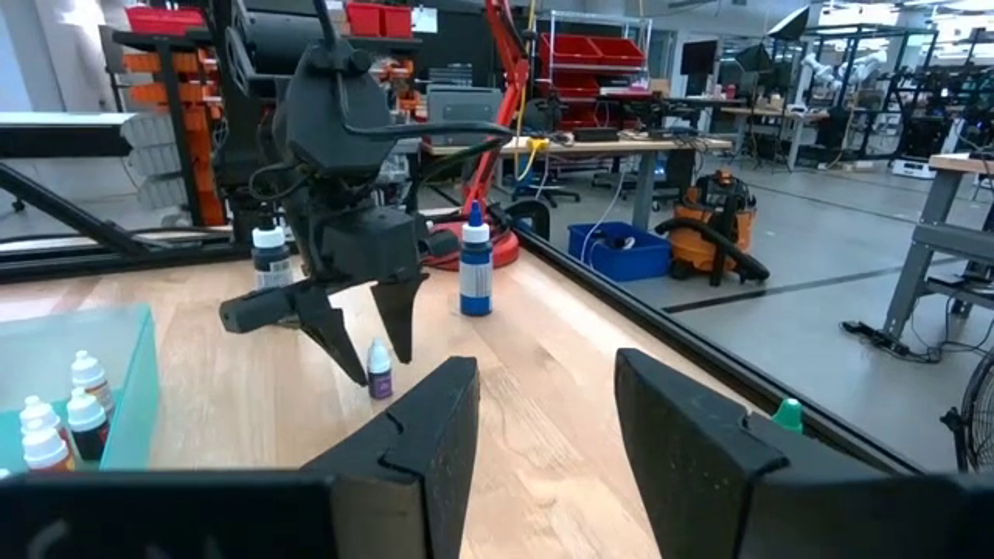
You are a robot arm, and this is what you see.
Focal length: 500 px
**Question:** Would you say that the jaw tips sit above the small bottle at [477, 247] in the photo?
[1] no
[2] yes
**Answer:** [1] no

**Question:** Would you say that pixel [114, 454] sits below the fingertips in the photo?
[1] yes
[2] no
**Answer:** [1] yes

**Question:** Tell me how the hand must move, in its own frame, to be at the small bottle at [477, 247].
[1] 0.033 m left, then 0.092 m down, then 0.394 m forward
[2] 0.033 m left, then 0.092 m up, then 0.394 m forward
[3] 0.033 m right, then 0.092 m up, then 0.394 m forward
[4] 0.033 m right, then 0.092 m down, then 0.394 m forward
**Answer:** [1] 0.033 m left, then 0.092 m down, then 0.394 m forward

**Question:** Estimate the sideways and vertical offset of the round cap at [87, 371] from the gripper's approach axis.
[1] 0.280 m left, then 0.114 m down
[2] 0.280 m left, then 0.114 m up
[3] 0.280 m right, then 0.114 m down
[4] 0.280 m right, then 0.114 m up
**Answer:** [1] 0.280 m left, then 0.114 m down

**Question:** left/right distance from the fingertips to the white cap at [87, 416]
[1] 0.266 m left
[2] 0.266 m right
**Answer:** [1] 0.266 m left

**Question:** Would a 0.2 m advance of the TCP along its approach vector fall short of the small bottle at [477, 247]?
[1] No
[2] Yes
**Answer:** [2] Yes

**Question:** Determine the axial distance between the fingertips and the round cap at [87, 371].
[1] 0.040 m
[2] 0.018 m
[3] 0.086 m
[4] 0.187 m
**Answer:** [4] 0.187 m

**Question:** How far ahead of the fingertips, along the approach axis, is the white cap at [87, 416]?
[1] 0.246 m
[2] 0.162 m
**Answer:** [2] 0.162 m

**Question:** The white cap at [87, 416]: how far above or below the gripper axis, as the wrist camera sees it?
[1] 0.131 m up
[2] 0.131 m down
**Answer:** [2] 0.131 m down

